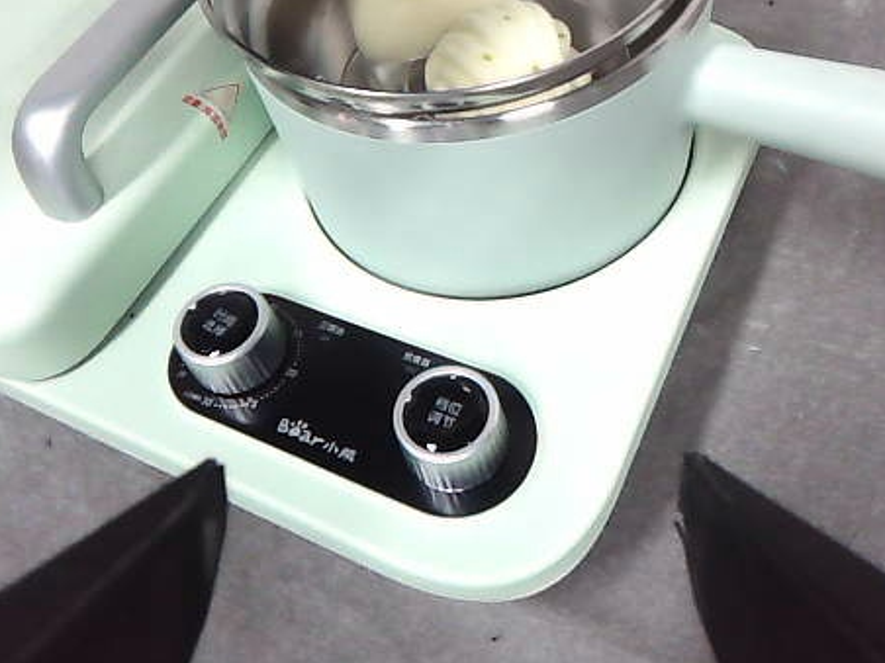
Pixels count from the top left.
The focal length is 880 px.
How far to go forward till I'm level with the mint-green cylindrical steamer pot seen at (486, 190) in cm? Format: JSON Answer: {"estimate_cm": 15.0}
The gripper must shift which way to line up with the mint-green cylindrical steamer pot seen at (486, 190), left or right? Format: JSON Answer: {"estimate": "right"}
